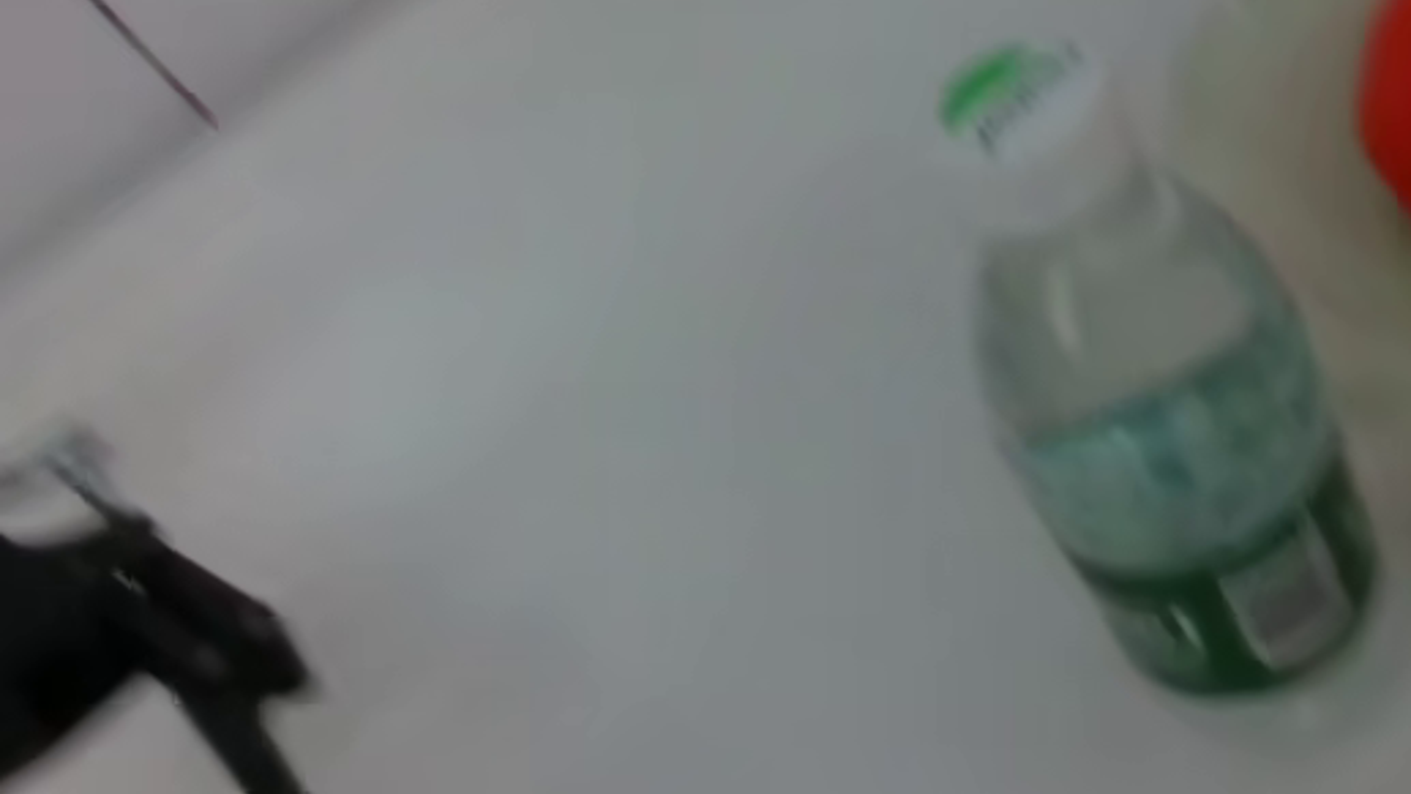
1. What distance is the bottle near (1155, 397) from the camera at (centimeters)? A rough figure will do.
28 centimeters.
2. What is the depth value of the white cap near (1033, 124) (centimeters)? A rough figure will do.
25 centimeters.
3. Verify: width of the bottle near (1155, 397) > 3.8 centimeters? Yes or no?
Yes.
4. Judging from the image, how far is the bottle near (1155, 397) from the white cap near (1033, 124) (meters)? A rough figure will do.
0.06 meters.
